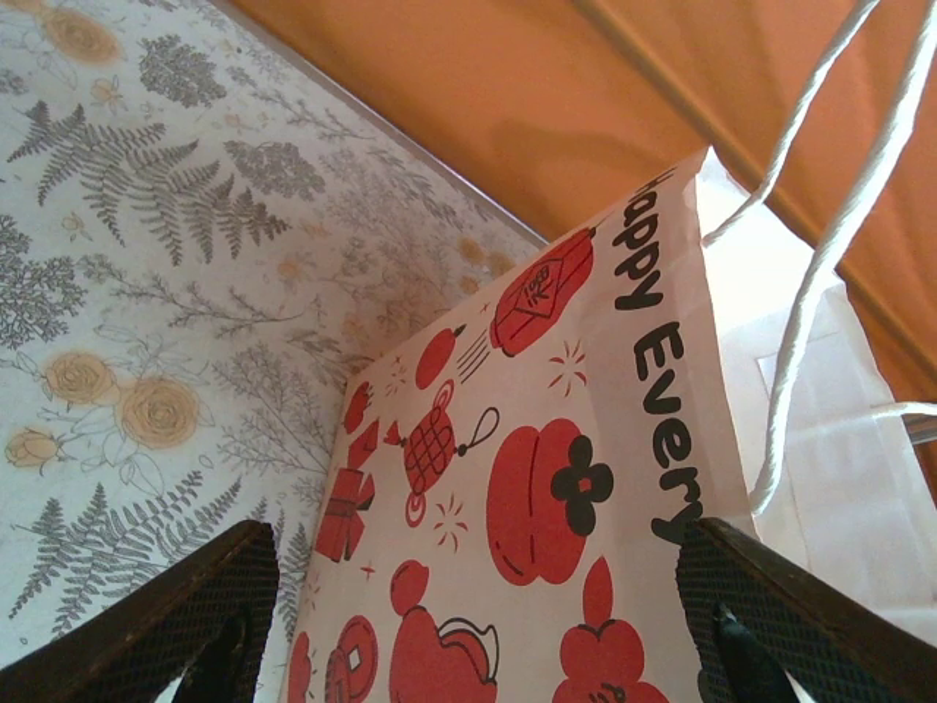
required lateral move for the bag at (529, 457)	right
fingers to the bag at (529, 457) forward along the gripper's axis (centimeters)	9.2
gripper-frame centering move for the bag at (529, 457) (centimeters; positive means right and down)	1.8, 5.1
